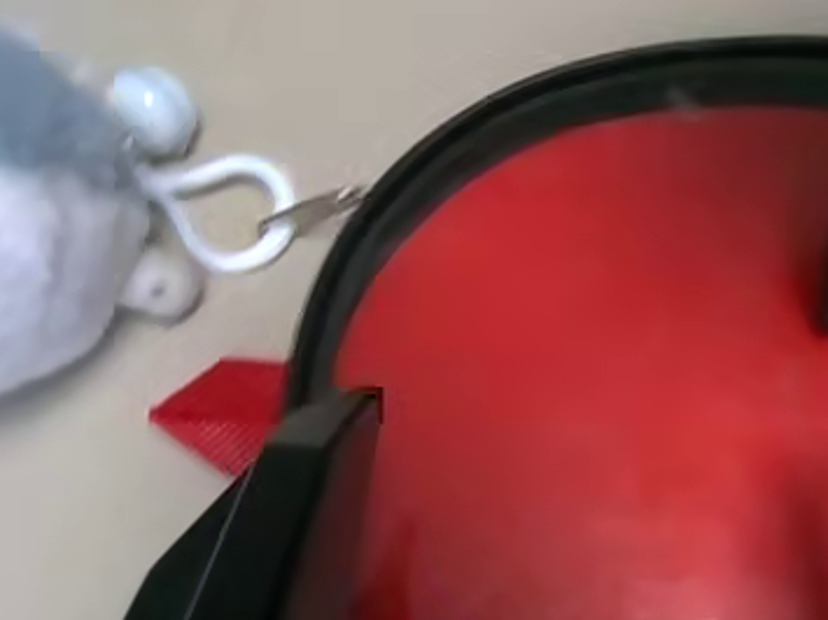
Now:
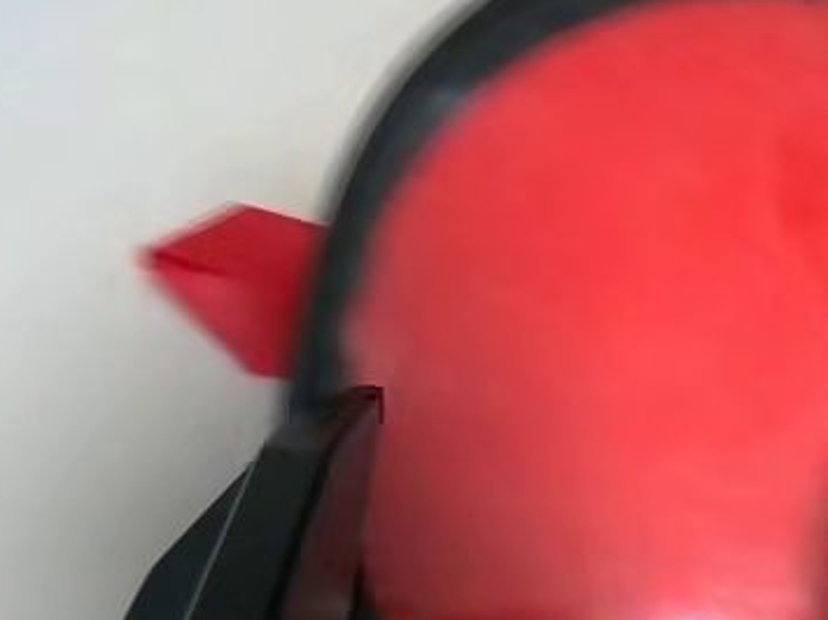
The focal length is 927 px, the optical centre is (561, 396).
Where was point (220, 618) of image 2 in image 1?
on the gripper
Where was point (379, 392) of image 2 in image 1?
on the gripper
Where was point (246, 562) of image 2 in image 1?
on the gripper
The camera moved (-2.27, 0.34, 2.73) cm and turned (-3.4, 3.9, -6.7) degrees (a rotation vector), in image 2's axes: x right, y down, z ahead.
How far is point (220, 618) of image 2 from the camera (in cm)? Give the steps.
Same point in image 1: it moves with the camera, so can't triangulate
Depth by eye ≈ 7.8 cm
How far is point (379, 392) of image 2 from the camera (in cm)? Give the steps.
Same point in image 1: it moves with the camera, so can't triangulate
Depth by eye ≈ 12.0 cm
